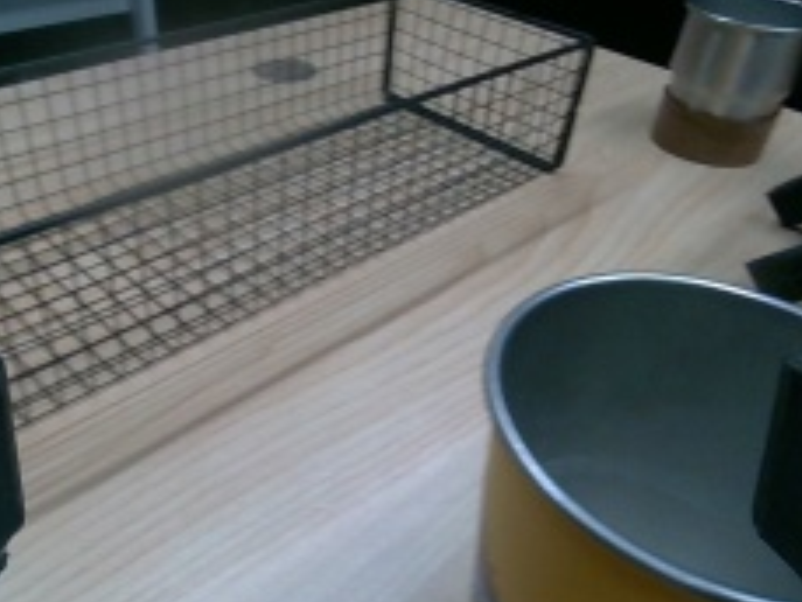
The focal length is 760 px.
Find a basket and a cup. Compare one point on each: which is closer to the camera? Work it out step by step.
Basket: pixel (201, 169), depth: about 26.9 cm
Cup: pixel (747, 33), depth: about 41.9 cm
Depths: 26.9 < 41.9
Closer: basket
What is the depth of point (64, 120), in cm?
48.7
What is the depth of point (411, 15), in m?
0.679
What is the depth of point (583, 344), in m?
0.174
